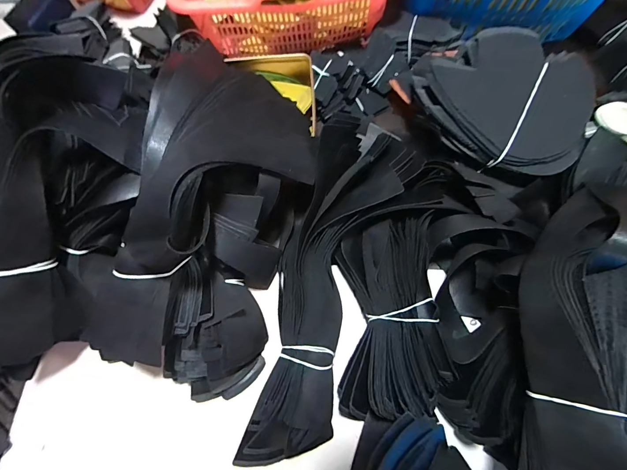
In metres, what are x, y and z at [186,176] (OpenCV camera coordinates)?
(-0.127, -0.058, 0.327)

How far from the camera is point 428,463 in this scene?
1.214ft

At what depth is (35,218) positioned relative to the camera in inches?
14.87

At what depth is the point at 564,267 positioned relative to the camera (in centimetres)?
31.9

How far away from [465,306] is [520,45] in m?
0.366

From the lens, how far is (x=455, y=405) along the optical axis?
0.378 metres

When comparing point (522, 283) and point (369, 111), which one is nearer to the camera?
point (522, 283)

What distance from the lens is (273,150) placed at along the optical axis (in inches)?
15.57

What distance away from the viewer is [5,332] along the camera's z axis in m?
0.378

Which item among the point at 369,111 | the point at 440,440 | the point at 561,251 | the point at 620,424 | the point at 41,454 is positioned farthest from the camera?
the point at 369,111

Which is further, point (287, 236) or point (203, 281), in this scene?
point (287, 236)

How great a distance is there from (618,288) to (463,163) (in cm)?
22.9

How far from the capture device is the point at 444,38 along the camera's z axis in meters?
0.571

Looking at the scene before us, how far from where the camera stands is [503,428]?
13.12 inches

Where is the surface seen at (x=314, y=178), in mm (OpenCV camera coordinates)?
(1, -76, 440)

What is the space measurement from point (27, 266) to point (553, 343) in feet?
1.875

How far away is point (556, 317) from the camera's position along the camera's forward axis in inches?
12.13

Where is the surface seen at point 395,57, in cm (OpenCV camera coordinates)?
(15.0, -32.2, 59.6)

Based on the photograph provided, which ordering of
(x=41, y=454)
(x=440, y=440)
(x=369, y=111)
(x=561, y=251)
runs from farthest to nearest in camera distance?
(x=369, y=111), (x=41, y=454), (x=440, y=440), (x=561, y=251)

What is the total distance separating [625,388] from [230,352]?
1.321ft

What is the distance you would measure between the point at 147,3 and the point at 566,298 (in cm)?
92.0

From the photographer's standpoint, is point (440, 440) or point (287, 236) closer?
point (440, 440)
